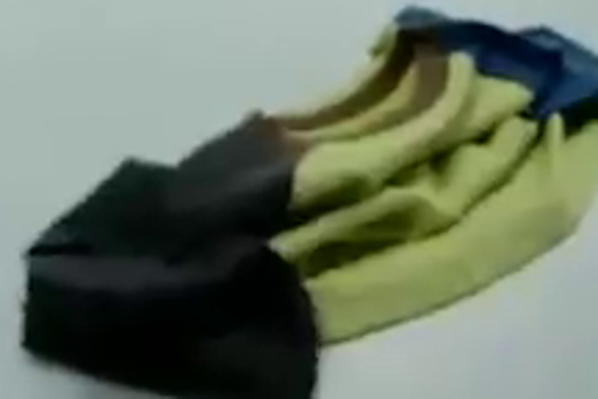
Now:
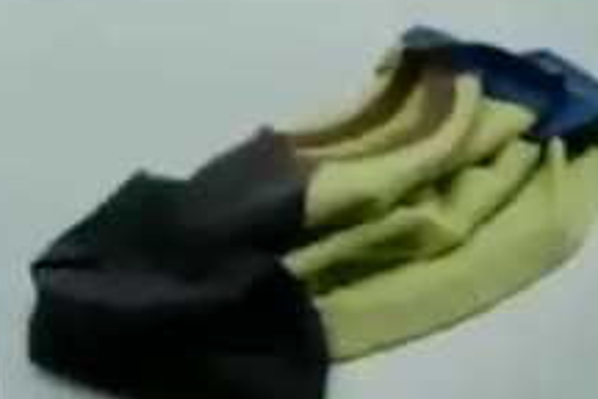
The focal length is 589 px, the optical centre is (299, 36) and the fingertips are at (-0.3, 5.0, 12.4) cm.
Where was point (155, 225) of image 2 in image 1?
[143, 210]
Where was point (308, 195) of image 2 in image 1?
[296, 177]
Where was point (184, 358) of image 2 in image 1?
[173, 343]
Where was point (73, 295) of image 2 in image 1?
[64, 280]
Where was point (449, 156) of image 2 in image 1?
[442, 134]
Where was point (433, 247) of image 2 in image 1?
[425, 227]
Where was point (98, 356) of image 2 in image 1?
[89, 340]
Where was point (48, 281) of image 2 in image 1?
[40, 267]
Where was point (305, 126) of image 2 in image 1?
[298, 109]
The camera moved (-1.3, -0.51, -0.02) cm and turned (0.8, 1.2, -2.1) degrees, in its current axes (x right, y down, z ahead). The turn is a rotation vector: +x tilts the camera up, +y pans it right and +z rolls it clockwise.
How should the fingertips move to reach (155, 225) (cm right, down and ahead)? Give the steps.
Same point in image 1: (143, 210)
Lens distortion: significant, but it mostly cancels in the depth
Without the rotation = (143, 210) rotated by (-0.8, -1.2, 2.1) degrees = (123, 214)
Shift in x = 123 - 155 = -32 px
Pixels from centre = 123 - 299 = -176 px
Depth = (focal length × move right - pixels from centre × move ahead) / shift = (589 × (-1.3) - (-176) × (-0.02)) / (-32) = (-765.7 - 3.52) / (-32) = -769.22 / (-32) = 24.0 cm
Right of the camera ≈ -6.3 cm
Down from the camera ≈ 8.2 cm
From the fingertips = (right, down, depth) - fingertips = (-6.3, 8.2, 24.0) - (-0.3, 5.0, 12.4) = (-6.0, 3.2, 11.6) cm
Between the fingers? no
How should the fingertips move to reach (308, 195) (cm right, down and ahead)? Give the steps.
Same point in image 1: (296, 177)
Lens distortion: small
Without the rotation = (296, 177) rotated by (-0.8, -1.2, 2.1) degrees = (278, 185)
Shift in x = 278 - 308 = -30 px
Pixels from centre = 278 - 299 = -21 px
Depth = (focal length × move right - pixels from centre × move ahead) / shift = (589 × (-1.3) - (-21) × (-0.02)) / (-30) = (-765.7 - 0.42) / (-30) = -766.12 / (-30) = 25.5 cm
Right of the camera ≈ 0.4 cm
Down from the camera ≈ 7.1 cm
From the fingertips = (right, down, depth) - fingertips = (0.4, 7.1, 25.5) - (-0.3, 5.0, 12.4) = (0.7, 2.1, 13.1) cm
Between the fingers? no
